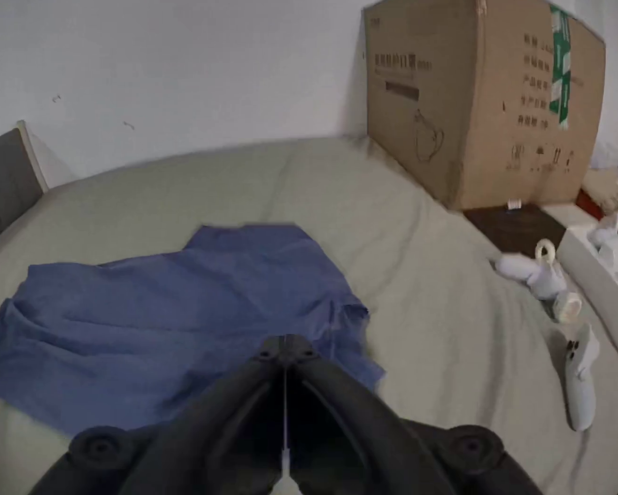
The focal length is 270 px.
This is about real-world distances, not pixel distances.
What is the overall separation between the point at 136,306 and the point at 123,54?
954mm

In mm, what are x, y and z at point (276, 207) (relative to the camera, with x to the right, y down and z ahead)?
(-65, -80, 529)

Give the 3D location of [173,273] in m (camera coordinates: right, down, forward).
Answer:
(-0.203, 0.041, 0.365)

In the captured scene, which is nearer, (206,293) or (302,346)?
(302,346)

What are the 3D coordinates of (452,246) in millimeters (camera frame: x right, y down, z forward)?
(245, 1, 414)

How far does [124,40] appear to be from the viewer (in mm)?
602

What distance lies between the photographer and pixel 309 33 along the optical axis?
72.4cm

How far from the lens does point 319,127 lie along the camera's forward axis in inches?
37.14

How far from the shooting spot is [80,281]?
1.128ft

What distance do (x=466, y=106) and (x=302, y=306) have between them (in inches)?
17.52

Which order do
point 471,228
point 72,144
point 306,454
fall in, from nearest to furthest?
point 306,454, point 471,228, point 72,144

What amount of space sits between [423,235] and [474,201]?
0.583 feet

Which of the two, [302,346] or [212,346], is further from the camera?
[212,346]

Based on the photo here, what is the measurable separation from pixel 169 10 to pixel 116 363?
41.08 inches

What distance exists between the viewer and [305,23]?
0.700 metres

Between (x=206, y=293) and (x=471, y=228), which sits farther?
(x=471, y=228)

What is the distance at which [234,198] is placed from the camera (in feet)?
1.883

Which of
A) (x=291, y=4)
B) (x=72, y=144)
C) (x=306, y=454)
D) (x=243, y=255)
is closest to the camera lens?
(x=306, y=454)

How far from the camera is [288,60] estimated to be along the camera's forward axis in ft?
2.549

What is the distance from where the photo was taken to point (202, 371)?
249 millimetres

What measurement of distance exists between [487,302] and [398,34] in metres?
0.669

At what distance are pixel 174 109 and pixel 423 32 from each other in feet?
2.805

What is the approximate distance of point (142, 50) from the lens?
0.647 m
